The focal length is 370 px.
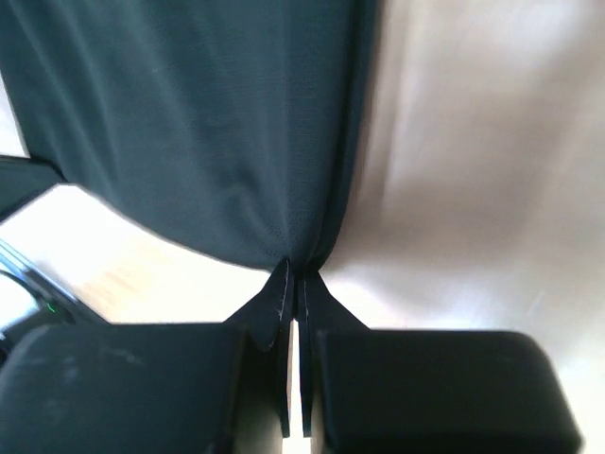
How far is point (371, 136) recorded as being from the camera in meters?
0.114

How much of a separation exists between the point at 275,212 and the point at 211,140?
1.62 inches

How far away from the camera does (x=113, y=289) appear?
339 mm

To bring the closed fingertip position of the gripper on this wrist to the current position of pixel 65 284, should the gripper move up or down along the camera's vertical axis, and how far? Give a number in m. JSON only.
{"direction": "down", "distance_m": 0.051}

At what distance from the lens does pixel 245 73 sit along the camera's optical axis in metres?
0.130

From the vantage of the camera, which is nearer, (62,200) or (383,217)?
(383,217)

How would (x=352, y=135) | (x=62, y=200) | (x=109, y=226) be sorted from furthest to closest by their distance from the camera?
(x=62, y=200)
(x=109, y=226)
(x=352, y=135)

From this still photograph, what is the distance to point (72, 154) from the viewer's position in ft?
0.712

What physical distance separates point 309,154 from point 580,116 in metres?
0.074

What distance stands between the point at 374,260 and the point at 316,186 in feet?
0.115

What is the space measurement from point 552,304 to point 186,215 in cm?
15.5

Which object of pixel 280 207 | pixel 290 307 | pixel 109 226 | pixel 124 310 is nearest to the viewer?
pixel 290 307

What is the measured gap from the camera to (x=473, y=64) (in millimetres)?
89

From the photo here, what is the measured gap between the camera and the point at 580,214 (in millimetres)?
90

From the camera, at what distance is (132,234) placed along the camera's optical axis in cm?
25.4

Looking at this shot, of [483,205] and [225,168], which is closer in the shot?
[483,205]

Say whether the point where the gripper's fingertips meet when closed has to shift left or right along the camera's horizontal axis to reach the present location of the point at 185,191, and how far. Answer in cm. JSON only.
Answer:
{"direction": "left", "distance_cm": 5.4}

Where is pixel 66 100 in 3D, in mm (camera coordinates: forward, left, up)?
(198, 128, 68)

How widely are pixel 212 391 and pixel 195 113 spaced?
14.0cm

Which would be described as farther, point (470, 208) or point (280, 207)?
point (280, 207)

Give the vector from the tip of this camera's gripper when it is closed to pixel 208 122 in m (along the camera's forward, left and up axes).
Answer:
(0.002, 0.036, 0.061)

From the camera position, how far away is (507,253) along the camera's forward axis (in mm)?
106

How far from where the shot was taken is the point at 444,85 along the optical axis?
9.5 centimetres

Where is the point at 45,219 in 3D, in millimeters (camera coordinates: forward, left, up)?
(364, 257, 7)

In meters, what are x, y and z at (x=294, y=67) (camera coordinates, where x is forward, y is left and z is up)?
(0.115, 0.003, 0.050)

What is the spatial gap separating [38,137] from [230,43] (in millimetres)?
161

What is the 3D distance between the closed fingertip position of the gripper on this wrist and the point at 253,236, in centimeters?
2.7
